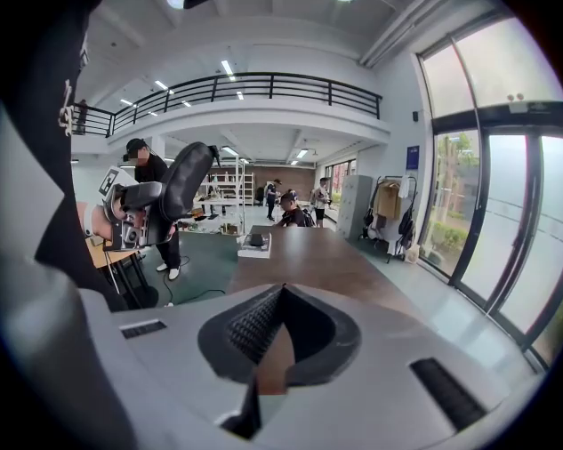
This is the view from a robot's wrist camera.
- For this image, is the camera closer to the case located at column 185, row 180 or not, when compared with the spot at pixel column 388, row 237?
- yes
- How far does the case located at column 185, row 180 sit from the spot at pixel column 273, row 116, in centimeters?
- ~285.2 cm
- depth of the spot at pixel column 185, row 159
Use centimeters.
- Approximately 19.2 cm.
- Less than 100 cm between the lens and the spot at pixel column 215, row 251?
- no
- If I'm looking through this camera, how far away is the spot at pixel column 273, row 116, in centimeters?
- I'd estimate 219.6 cm.
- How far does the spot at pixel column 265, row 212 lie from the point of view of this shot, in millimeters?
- That's 5342 mm.
